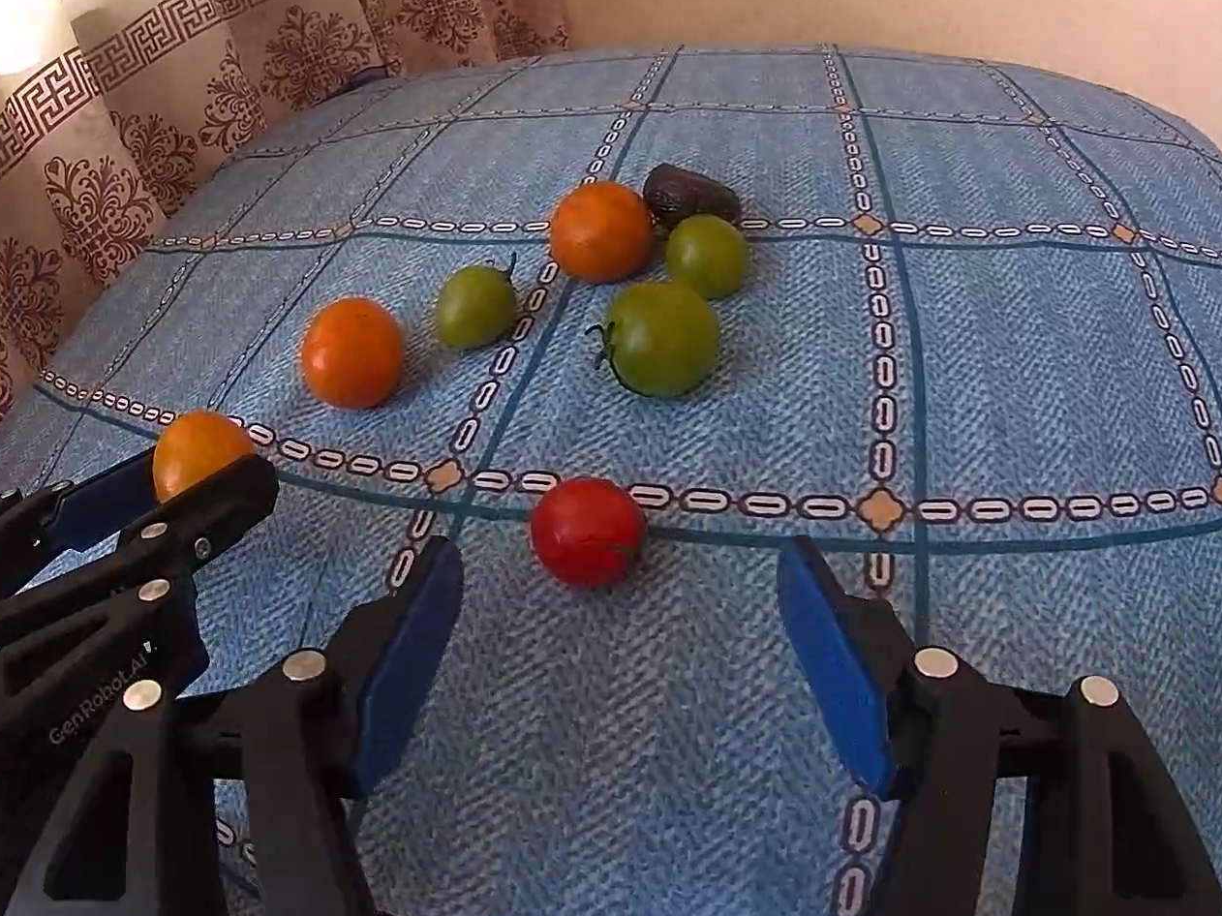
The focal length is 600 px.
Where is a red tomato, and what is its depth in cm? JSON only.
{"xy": [588, 531], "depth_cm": 13.3}
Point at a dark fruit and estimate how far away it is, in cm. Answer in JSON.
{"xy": [690, 194], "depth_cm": 21.0}
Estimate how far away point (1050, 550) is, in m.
0.12
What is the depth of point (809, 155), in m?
0.26
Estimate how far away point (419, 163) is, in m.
0.31
